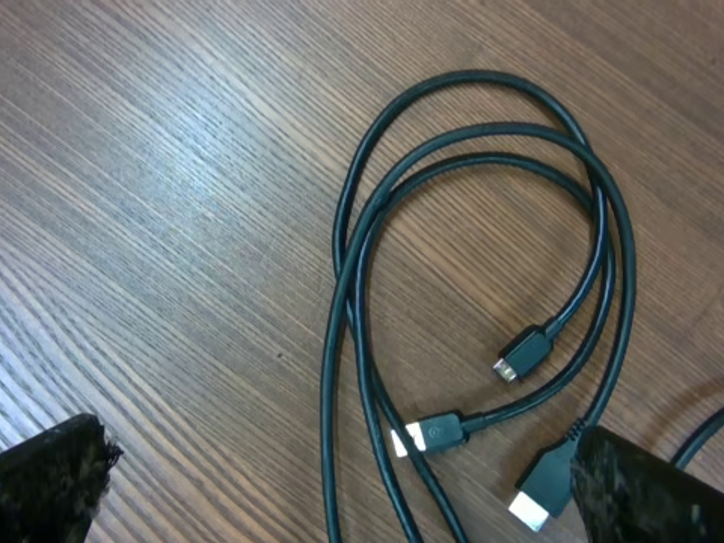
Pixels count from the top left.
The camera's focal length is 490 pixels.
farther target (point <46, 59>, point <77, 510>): point <46, 59>
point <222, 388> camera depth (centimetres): 22
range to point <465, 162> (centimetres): 23
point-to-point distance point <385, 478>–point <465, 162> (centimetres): 15
